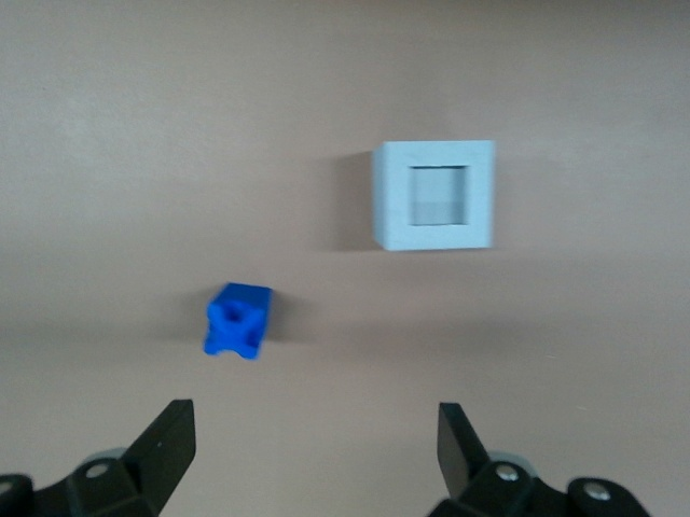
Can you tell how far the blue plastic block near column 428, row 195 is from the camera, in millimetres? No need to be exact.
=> roughly 359 millimeters
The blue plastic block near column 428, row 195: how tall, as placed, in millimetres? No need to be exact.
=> roughly 79 millimeters
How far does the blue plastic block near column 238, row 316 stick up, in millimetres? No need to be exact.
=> roughly 93 millimeters
